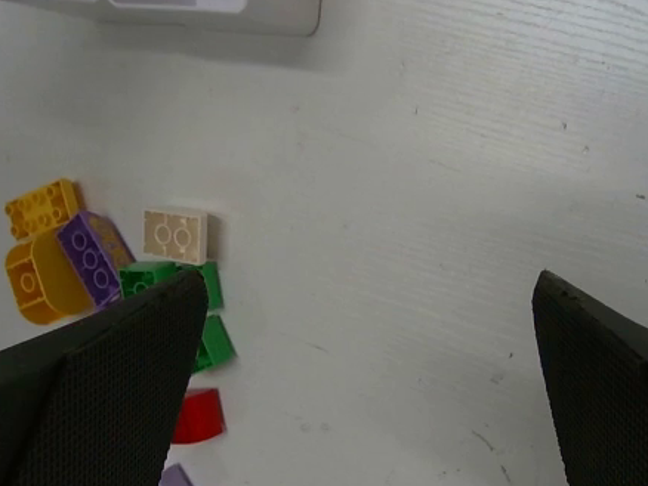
**Question:** If something struck the small tan plastic brick seen at [176, 232] on its left as seen in the photo, would the small tan plastic brick seen at [176, 232] move toward the edge or the middle of the frame?
**Answer:** the middle

**Question:** In an image editor, if I drag the gripper horizontally until it overlaps the green brick seen at [216, 350], which direction, right or left, do I drag?
**Answer:** left

**Question:** Which side edge of the image, left or right, would the small tan plastic brick seen at [176, 232] reach if pushed sideways along the longest route out?
**Answer:** right

